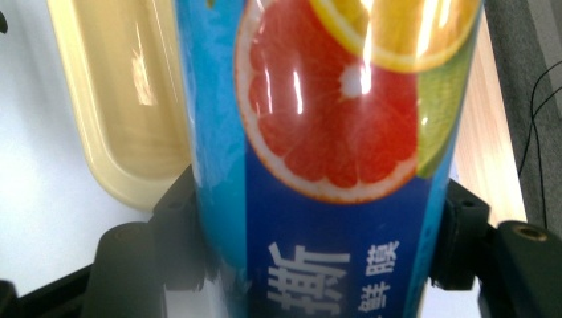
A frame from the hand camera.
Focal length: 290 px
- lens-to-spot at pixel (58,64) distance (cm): 25.1
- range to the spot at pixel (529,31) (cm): 116.2
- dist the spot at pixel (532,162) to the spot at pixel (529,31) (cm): 53.4
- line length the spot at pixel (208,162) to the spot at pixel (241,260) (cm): 2.3
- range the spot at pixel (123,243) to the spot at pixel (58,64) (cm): 26.8
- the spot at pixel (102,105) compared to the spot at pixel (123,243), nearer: spot at pixel (123,243)
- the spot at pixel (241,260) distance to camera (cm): 6.5
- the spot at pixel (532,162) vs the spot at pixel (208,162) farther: spot at pixel (532,162)
